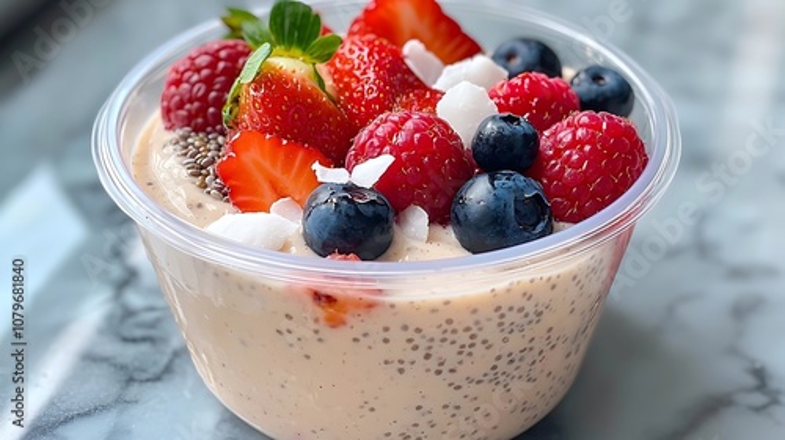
How much is the distance from the sliced strawberry at (294, 109) to the raspberry at (415, 161), in inches? Answer in JSON.

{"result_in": 1.1}

The sliced strawberry at (294, 109) — depth, in inches? Answer in JSON.

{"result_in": 11.4}

Along the viewing direction, how far away is the coconut flake at (255, 228), in inches? Answer in JSON.

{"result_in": 10.6}

For the log: distance between the blueberry at (500, 212) and the coconut flake at (255, 228), in inches? Answer in JSON.

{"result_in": 1.6}

Let me know the depth of the raspberry at (415, 161). In inches, please. Answer in JSON.

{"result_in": 10.8}

Work out how far the strawberry leaf at (242, 80) is from the camera's viewpoint. In inches, please. Answer in JSON.

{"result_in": 11.3}

Between pixel (487, 374) and the strawberry leaf at (242, 80), what's the distance, in inches? Answer in JSON.

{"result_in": 2.7}

